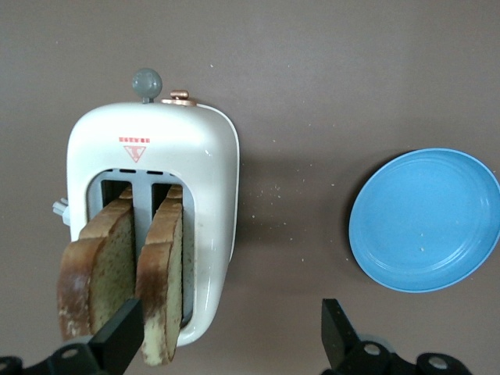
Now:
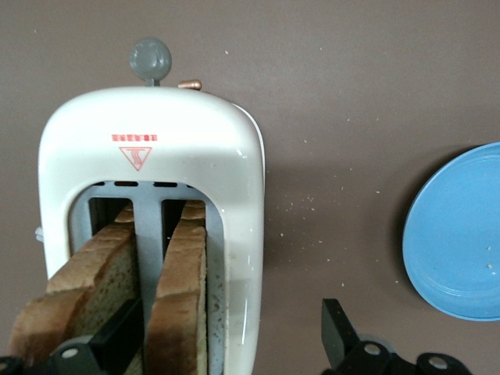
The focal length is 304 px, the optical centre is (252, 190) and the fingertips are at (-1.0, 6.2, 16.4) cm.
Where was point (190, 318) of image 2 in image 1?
[165, 255]
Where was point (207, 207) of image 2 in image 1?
[184, 189]
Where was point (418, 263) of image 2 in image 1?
[363, 245]
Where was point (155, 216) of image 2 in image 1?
[148, 194]
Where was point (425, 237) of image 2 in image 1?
[370, 224]
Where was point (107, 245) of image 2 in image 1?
[115, 212]
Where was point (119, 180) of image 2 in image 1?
[123, 168]
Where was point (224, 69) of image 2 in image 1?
[209, 79]
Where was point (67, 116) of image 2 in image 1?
[88, 123]
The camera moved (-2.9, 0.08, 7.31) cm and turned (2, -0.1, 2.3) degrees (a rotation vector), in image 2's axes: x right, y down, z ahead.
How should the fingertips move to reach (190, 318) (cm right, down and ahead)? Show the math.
Match in image 1: (165, 255)
Lens distortion: small
With the camera's turn undone = (165, 255) rotated by (-2, 0.1, -2.3) degrees = (168, 270)
Parallax in y = 270 − 318 = -48 px
Pixels from centre = 270 − 190 = 80 px
Depth = (focal length × move down − pixels from centre × move ahead) / parallax = (304 × 0.08 − 80 × 7.31) / (-48) = (24.32 − 584.8) / (-48) = -560.48 / (-48) = 11.7 cm
Right of the camera = (x − centre x) × depth / focal length = (190 − 252) × 11.7 / 304 = -2.4 cm
Down from the camera = (y − centre y) × depth / focal length = (318 − 190) × 11.7 / 304 = 4.9 cm
Offset = (right, down, depth) − fingertips = (-2.4, 4.9, 11.7) − (-1.0, 6.2, 16.4) = (-1.4, -1.3, -4.7) cm
Between the fingers? maybe
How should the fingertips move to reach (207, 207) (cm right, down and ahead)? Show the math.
Match in image 1: (184, 189)
Lens distortion: small
With the camera's turn undone = (184, 189) rotated by (-2, 0.1, -2.3) degrees = (185, 202)
Parallax in x = 185 − 207 = -22 px
Pixels from centre = 185 − 252 = -67 px
Depth = (focal length × move right − pixels from centre × move ahead) / parallax = (304 × (-2.9) − (-67) × 7.31) / (-22) = (-881.6 − (-489.77)) / (-22) = -391.83 / (-22) = 17.8 cm
Right of the camera = (x − centre x) × depth / focal length = (207 − 252) × 17.8 / 304 = -2.6 cm
Down from the camera = (y − centre y) × depth / focal length = (207 − 190) × 17.8 / 304 = 1.0 cm
Offset = (right, down, depth) − fingertips = (-2.6, 1.0, 17.8) − (-1.0, 6.2, 16.4) = (-1.6, -5.2, 1.4) cm
Between the fingers? no
